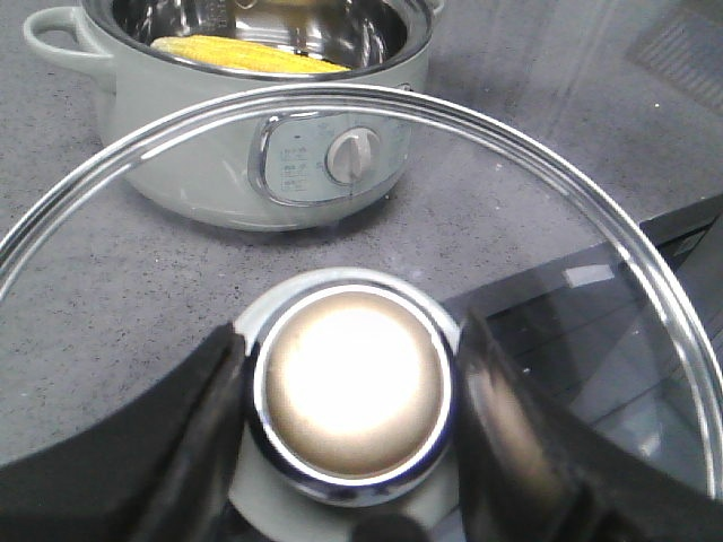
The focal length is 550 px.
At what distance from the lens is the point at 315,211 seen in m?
0.378

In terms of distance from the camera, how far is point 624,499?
6.5 centimetres

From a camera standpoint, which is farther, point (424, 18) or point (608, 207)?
point (424, 18)

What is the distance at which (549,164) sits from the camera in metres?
0.193

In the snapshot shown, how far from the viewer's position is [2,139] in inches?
17.73

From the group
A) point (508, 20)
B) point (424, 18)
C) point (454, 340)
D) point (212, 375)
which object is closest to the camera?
point (212, 375)

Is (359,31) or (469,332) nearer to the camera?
(469,332)

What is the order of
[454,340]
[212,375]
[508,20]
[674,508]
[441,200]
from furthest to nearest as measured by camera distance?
1. [508,20]
2. [441,200]
3. [454,340]
4. [212,375]
5. [674,508]

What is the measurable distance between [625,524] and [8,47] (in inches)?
26.04

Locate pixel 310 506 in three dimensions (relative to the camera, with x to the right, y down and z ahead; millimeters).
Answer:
(-10, 50, 108)

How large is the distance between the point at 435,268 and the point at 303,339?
0.301 m

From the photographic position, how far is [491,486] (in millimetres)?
93

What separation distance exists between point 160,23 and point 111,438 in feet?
1.430

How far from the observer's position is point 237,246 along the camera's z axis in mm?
398

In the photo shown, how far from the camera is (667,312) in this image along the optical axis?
0.578 ft

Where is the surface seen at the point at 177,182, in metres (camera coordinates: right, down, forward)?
(-0.120, -0.041, 0.361)

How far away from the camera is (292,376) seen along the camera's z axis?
0.112 m

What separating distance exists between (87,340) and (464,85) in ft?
1.530

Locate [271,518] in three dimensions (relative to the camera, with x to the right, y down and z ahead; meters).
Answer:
(-0.018, 0.053, 0.108)

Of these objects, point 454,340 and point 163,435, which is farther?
point 454,340

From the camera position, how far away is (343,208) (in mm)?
389

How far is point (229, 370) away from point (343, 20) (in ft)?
1.425

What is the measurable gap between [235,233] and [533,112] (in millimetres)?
359
